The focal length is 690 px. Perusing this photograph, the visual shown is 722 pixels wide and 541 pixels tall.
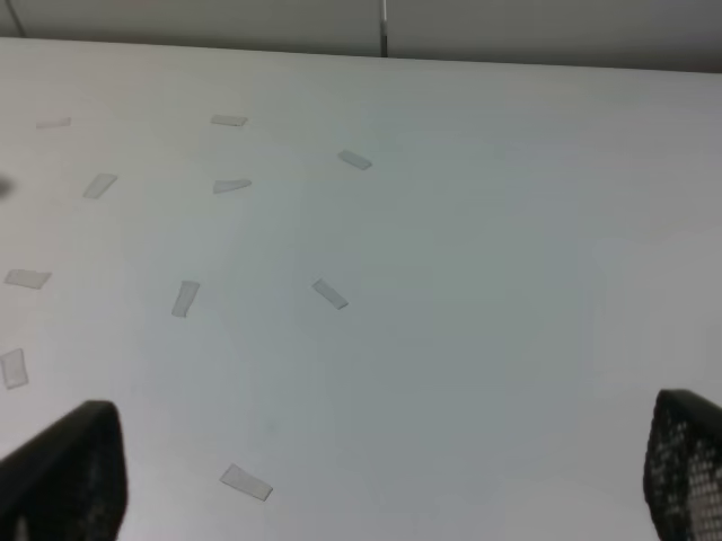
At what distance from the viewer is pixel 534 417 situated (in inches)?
15.62

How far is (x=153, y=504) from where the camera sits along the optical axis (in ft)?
1.158

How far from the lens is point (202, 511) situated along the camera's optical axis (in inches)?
13.63

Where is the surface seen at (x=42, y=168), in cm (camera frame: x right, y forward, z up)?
(-25.7, 55.6, 8.3)

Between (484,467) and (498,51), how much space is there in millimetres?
427

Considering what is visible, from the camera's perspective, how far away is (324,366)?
1.323 ft

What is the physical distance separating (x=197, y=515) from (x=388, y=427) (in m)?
0.108

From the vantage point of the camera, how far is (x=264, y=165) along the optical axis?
0.552m

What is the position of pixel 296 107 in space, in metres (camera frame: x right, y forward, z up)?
(-0.059, 0.599, 0.143)

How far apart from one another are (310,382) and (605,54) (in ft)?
1.452

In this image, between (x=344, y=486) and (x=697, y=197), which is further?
(x=697, y=197)

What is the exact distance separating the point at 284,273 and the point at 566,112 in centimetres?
30.1

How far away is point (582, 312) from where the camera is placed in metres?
0.448

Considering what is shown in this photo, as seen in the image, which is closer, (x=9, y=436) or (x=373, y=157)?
(x=9, y=436)

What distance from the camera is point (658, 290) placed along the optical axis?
46.3 cm

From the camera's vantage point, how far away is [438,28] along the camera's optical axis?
0.643m

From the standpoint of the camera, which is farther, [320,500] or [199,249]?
[199,249]

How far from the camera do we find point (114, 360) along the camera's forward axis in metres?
0.416

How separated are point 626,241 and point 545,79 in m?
0.202

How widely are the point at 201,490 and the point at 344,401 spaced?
89 millimetres

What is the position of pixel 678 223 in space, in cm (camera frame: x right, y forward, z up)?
(23.0, 50.7, 3.5)
